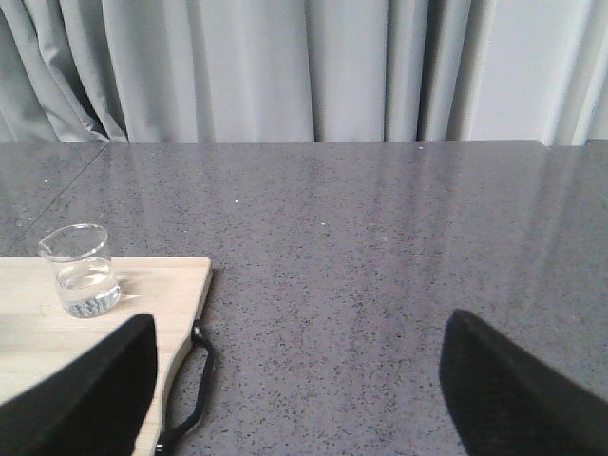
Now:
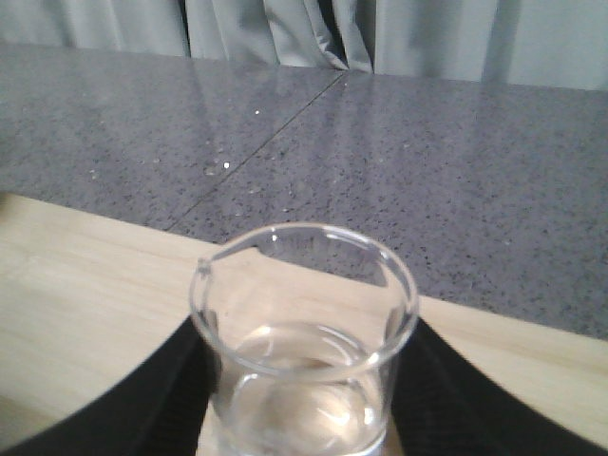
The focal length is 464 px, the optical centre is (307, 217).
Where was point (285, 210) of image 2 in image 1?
[71, 237]
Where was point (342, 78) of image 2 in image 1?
[106, 148]
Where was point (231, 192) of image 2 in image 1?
[35, 233]
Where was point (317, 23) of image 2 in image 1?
[81, 114]
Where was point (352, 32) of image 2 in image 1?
[108, 118]
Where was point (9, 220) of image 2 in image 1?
out of view
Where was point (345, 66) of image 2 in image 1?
[108, 139]
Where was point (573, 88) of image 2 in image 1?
[246, 142]
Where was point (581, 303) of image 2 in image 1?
[209, 248]
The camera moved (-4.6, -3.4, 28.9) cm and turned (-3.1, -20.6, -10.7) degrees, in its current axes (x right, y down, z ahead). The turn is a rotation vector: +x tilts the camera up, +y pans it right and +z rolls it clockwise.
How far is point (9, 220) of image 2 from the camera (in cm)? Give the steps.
In image 1: out of view, so can't triangulate
Depth ≈ 24.0 cm
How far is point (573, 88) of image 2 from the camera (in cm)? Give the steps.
In image 1: (246, 142)
Lens distortion: small
Without the rotation = (246, 142) rotated by (3.1, 20.6, 10.7) degrees = (433, 119)
Disparity in x = 433 − 573 = -140 px
Pixels from centre = 433 − 307 = 126 px
Depth = (focal length × move right − pixels from centre × move ahead) ÷ disparity = (464 × (-4.6) − 126 × 28.9) ÷ (-140) = (-2134.4 − 3641.4) ÷ (-140) = -5775.8 ÷ (-140) = 41.3 cm
